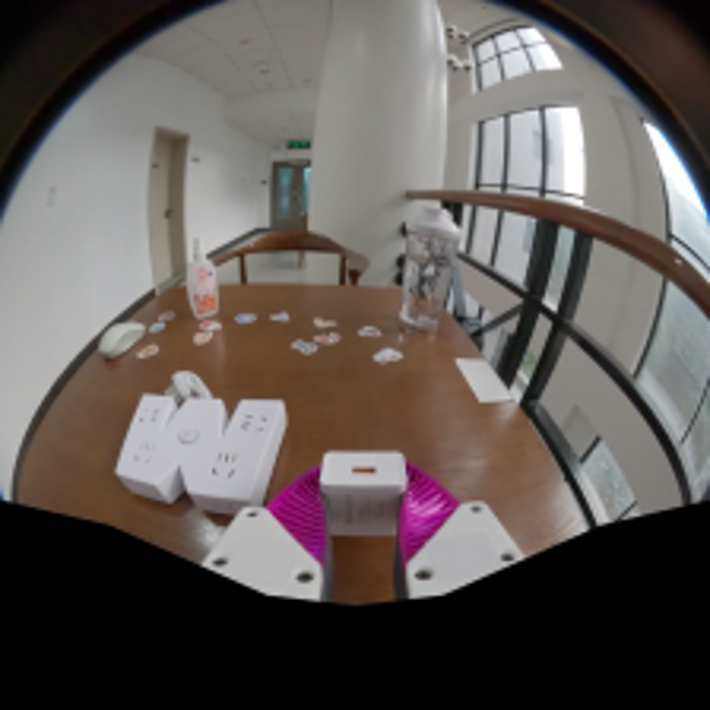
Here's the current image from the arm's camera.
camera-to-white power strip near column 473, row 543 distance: 7 cm.
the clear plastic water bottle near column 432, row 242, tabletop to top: 20 cm.
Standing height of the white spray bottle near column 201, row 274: 13 cm.
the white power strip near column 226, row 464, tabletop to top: 3 cm.
